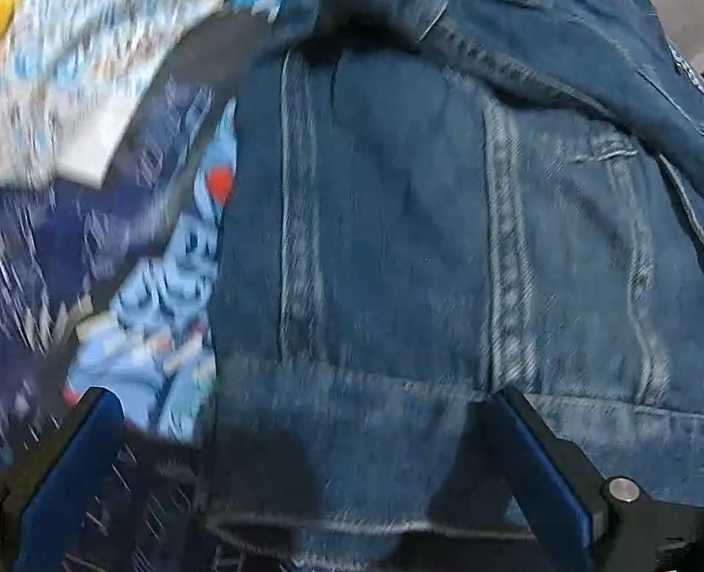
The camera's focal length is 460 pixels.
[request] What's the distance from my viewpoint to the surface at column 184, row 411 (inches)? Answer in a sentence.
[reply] The camera is separated from the surface at column 184, row 411 by 5.0 inches.
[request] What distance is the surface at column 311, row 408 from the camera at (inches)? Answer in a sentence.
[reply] The range from the camera to the surface at column 311, row 408 is 4.3 inches.
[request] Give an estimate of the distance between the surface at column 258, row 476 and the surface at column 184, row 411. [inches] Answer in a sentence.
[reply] The distance of the surface at column 258, row 476 from the surface at column 184, row 411 is about 1.7 inches.
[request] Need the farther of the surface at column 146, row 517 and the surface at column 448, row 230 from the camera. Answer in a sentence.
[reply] Measured from the camera, the farther of the surface at column 146, row 517 and the surface at column 448, row 230 is the surface at column 448, row 230.
